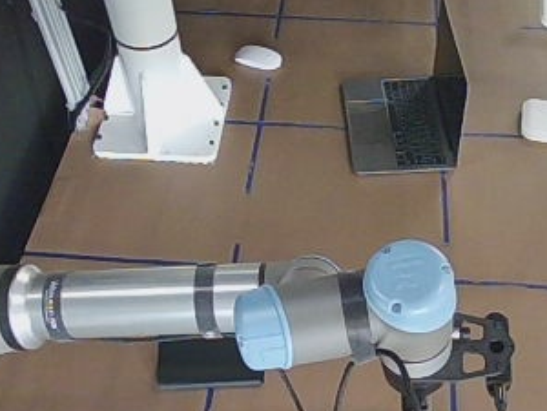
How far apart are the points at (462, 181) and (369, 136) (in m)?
0.224
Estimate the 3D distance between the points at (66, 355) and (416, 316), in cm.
79.7
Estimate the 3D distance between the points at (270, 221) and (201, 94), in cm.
33.4
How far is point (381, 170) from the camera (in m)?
1.394
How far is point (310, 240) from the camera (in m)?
1.295
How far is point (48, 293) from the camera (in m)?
0.717
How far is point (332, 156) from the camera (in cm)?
142.4
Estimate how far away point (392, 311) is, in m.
0.549
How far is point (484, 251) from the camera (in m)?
1.279
